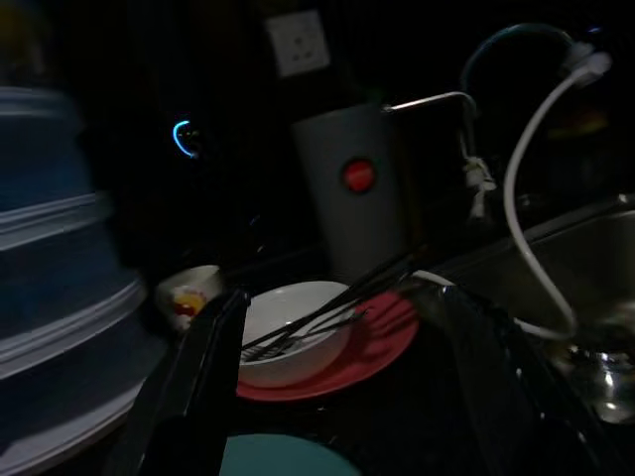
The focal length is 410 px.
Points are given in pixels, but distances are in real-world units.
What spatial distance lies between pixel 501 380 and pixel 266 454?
25.0 cm

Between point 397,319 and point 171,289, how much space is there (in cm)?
28.1

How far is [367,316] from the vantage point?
44.8 centimetres

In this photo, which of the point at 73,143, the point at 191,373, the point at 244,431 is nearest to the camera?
the point at 191,373

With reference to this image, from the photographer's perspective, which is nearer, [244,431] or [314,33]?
[244,431]

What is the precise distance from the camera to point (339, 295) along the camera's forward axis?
1.320 feet

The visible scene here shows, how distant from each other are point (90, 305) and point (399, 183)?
1.255 ft

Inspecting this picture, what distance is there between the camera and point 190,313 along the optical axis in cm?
49.6

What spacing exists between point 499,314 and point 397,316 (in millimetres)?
341

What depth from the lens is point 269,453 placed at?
0.281m

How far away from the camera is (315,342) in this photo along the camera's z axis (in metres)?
0.348

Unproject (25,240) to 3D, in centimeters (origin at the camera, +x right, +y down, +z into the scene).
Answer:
(-24.0, 0.3, 33.0)

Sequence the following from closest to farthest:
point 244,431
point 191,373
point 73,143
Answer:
1. point 191,373
2. point 244,431
3. point 73,143

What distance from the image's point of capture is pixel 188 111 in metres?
0.577

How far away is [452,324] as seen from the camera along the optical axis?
105mm

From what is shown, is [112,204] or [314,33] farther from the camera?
[314,33]

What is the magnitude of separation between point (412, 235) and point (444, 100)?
19.6 centimetres

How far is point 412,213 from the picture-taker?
59.7 centimetres

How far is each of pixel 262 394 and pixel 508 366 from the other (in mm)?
303

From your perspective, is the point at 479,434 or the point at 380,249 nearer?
the point at 479,434

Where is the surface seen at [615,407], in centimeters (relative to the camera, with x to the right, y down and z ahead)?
(37.5, 21.4, 50.2)

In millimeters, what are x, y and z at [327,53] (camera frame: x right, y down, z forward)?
(15, -277, 603)

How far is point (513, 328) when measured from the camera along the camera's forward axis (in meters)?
0.083
